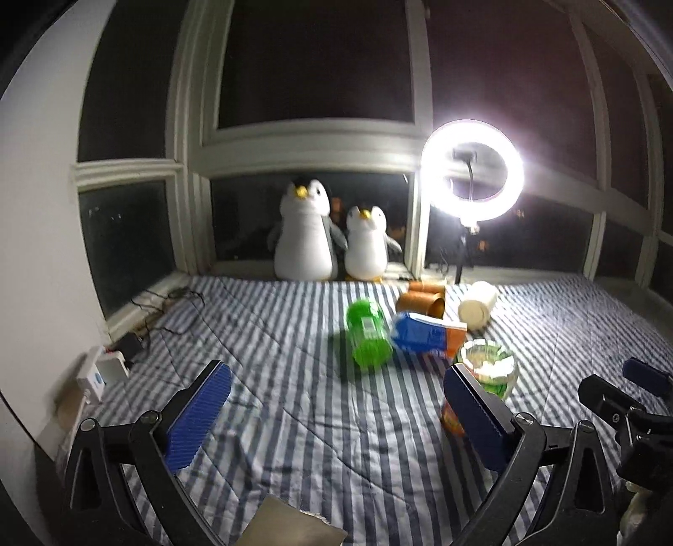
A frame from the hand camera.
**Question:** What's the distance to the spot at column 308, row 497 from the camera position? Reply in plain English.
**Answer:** Looks like 20.1 cm.

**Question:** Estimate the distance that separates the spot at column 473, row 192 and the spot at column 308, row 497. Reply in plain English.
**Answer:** Around 79.1 cm, point to point.

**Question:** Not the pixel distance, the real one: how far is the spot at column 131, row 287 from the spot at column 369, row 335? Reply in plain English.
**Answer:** Looks like 64.5 cm.

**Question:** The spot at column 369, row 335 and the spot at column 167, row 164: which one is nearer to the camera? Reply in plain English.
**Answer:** The spot at column 369, row 335, it seems.

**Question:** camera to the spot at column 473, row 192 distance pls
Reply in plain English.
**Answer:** That's 64.8 cm.

